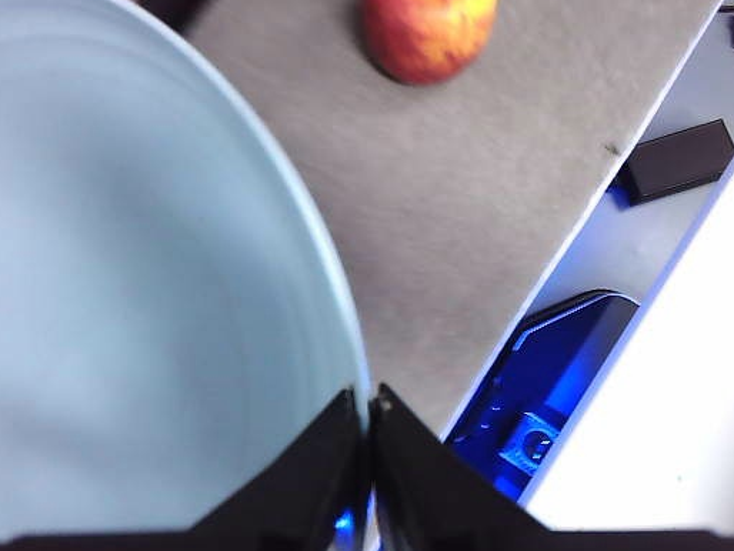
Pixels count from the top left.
Query: Out of the spot at (313, 518) and the spot at (531, 290), which is closer in?
Result: the spot at (313, 518)
Query: Out of the spot at (399, 411) and the spot at (459, 203), which is closer in?
Result: the spot at (399, 411)
Query: Out of the spot at (229, 424) and the spot at (599, 103), which is closer in?
Result: the spot at (229, 424)
Query: Judge whether the spot at (491, 214) lies more than 30 inches away from the camera. Yes or no?
Result: no
